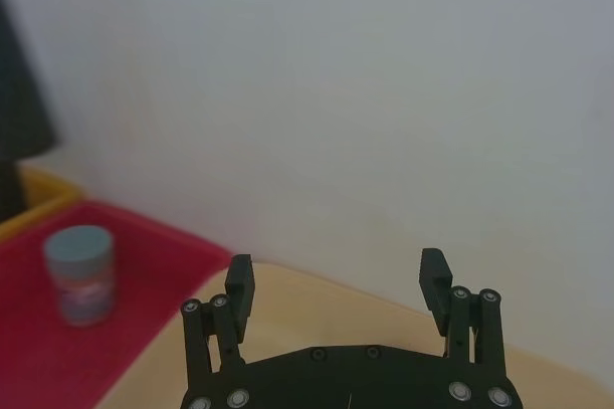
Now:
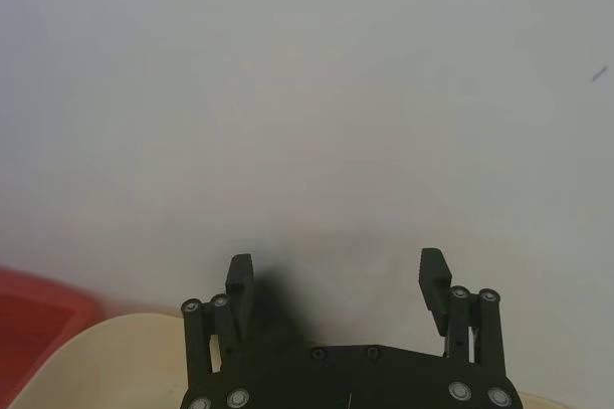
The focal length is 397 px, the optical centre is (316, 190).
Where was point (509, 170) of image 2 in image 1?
[547, 172]
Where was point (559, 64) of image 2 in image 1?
[576, 108]
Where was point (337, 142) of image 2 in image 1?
[439, 146]
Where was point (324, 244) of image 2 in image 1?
[417, 220]
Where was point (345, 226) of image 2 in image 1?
[434, 206]
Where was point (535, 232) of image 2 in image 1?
[563, 218]
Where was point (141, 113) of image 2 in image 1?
[318, 120]
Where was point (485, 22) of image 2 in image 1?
[535, 82]
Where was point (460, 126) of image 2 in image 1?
[517, 141]
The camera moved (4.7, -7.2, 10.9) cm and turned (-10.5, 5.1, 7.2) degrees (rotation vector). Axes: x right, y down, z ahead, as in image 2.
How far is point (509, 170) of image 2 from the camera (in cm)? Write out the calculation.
Match in image 1: (547, 172)
Lens distortion: small
With the camera's turn undone = (547, 172) rotated by (10.5, -5.1, -7.2) degrees = (500, 74)
Shift in y = 74 − 170 = -96 px
Pixels from centre = 74 − 190 = -116 px
Depth = (focal length × move down − pixels from centre × move ahead) / shift = (397 × (-7.2) − (-116) × 10.9) / (-96) = (-2858.4 − (-1264.4)) / (-96) = -1594 / (-96) = 16.6 cm
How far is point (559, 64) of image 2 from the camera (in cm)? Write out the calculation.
Match in image 1: (576, 108)
Lens distortion: small
With the camera's turn undone = (576, 108) rotated by (10.5, -5.1, -7.2) degrees = (526, 4)
Shift in y = 4 − 64 = -60 px
Pixels from centre = 4 − 190 = -186 px
Depth = (focal length × move down − pixels from centre × move ahead) / shift = (397 × (-7.2) − (-186) × 10.9) / (-60) = (-2858.4 − (-2027.4)) / (-60) = -831 / (-60) = 13.8 cm
